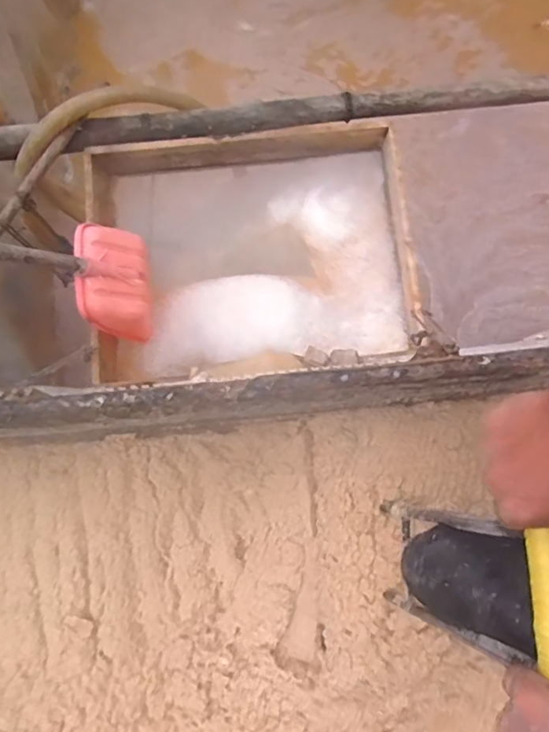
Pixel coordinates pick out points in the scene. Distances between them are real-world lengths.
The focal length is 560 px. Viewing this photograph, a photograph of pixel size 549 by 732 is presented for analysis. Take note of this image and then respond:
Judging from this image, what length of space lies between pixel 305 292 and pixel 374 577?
0.917 metres

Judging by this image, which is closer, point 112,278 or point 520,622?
point 520,622

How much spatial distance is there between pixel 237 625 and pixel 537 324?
6.224 ft

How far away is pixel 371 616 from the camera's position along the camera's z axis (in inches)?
41.12

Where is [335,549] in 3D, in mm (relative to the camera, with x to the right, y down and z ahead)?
(118, 350, 1096)

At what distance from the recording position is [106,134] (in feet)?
5.521

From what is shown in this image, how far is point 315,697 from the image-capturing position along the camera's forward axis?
107.1 cm

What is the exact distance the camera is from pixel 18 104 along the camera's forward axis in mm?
2363

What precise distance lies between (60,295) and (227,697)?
1.707 m

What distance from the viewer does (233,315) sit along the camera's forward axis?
1.775m

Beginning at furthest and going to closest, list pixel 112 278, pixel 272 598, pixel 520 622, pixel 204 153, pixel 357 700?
pixel 204 153
pixel 112 278
pixel 272 598
pixel 357 700
pixel 520 622

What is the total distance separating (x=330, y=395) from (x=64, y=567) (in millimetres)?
673

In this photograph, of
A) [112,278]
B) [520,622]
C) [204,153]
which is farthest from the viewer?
[204,153]

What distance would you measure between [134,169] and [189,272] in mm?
401

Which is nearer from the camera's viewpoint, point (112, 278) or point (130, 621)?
point (130, 621)

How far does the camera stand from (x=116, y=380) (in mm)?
1594

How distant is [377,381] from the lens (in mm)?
876

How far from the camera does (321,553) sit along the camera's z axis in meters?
1.121

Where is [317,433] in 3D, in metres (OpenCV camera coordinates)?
(0.090, 0.138, 1.167)

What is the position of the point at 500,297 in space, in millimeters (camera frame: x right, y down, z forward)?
(1036, -315, 2503)

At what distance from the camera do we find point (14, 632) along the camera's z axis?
3.830ft

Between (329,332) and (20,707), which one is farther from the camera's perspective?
(329,332)

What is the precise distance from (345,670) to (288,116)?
1442mm
